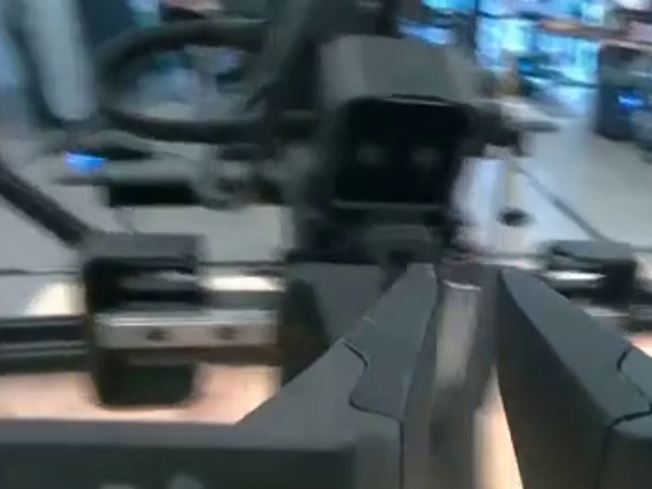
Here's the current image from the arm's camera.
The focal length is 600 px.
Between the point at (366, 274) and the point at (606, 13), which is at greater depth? The point at (606, 13).
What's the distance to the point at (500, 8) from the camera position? 5.16 m.
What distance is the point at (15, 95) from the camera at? 5.11 m.
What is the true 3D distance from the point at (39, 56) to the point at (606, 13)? 4.63 m.
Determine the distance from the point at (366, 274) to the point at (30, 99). 5.61 m.
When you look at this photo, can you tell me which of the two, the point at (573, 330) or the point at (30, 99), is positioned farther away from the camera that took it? The point at (30, 99).
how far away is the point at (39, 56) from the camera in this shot 5.06 m.
